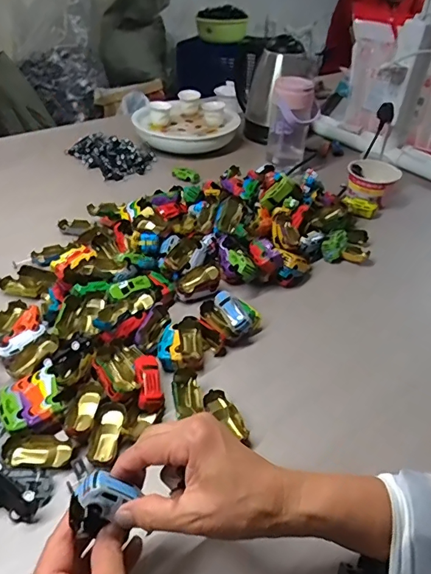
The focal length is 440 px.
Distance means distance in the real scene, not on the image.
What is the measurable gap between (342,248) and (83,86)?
2040mm

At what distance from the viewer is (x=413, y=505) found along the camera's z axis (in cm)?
31.4

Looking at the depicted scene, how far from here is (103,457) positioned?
44.2 cm

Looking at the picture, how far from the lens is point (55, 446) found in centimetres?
44.4

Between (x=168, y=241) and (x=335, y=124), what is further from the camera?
(x=335, y=124)

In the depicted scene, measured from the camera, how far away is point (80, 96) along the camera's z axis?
2224 mm

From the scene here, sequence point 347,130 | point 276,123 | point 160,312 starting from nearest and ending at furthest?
1. point 160,312
2. point 276,123
3. point 347,130

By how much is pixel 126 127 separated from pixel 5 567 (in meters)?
0.876

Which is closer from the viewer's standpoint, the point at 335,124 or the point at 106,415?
the point at 106,415

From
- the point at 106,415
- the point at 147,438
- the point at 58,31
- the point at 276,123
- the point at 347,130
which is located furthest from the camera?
the point at 58,31

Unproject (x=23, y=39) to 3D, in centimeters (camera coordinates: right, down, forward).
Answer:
(-91.2, -117.6, 210.6)

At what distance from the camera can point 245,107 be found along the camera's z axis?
1123 millimetres

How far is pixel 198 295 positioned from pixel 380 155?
0.557 m

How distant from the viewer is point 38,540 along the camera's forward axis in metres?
0.384

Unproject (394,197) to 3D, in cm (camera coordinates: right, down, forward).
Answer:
(33.6, -16.8, 83.0)

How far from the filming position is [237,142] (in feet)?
3.569

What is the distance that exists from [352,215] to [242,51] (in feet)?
1.873

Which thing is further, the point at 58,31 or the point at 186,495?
the point at 58,31

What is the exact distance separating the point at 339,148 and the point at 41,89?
5.948 ft

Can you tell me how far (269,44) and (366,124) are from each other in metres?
0.293

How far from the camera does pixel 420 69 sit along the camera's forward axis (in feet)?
2.733

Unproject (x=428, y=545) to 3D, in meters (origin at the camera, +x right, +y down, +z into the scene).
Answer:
(0.146, 0.177, 0.304)

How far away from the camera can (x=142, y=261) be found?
651 mm
